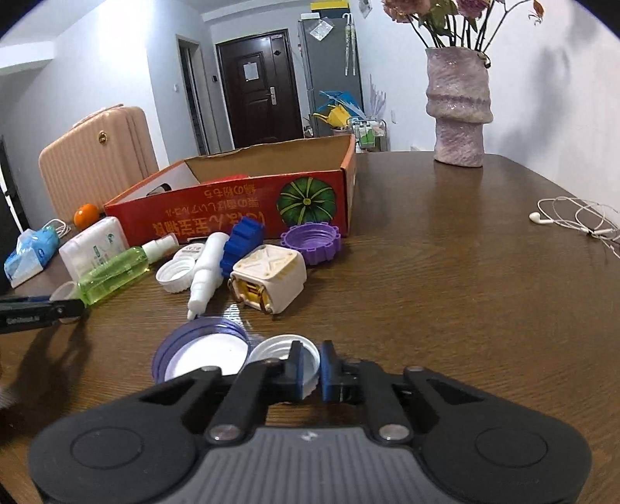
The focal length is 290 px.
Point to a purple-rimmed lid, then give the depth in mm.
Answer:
(202,355), 181 mm

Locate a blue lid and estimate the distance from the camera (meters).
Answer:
(242, 244), 0.218 meters

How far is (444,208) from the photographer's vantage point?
32.6 centimetres

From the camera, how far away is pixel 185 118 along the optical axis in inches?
109.00

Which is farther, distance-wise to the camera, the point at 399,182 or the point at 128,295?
the point at 399,182

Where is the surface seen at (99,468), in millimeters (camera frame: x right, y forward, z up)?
(-44, 38, -40)

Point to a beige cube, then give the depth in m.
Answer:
(271, 279), 0.194 m

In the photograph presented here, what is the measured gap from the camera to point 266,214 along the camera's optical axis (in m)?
0.285

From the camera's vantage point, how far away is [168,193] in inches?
10.94

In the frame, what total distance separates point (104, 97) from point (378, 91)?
2658mm

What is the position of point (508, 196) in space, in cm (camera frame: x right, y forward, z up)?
(30.0, 34.9, 12.4)

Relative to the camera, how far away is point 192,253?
28.6cm

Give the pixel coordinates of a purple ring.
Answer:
[312,242]

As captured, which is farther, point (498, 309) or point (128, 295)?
point (128, 295)

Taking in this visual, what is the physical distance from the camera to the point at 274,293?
0.653 ft

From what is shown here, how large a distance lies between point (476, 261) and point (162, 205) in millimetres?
329

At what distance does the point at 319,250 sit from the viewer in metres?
0.242

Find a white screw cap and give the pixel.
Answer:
(279, 351)

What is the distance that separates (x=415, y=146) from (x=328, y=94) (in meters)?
1.444

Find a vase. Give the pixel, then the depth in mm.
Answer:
(457, 108), 403 mm

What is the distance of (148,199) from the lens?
0.286 metres

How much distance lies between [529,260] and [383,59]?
198.4 cm

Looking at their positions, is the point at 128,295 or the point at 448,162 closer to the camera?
the point at 128,295
